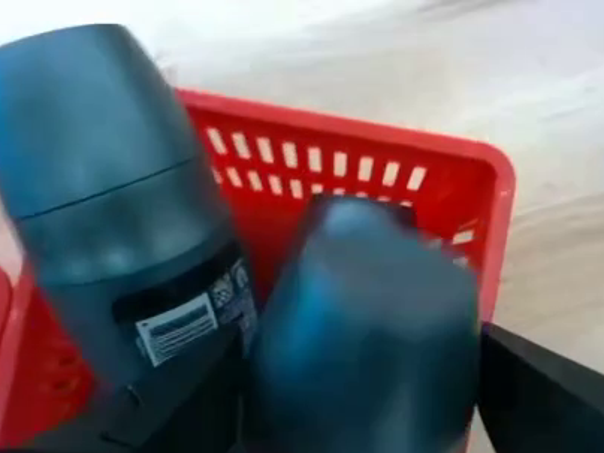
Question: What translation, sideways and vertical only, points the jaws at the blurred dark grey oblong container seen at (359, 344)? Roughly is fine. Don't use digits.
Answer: four millimetres left and sixteen millimetres up

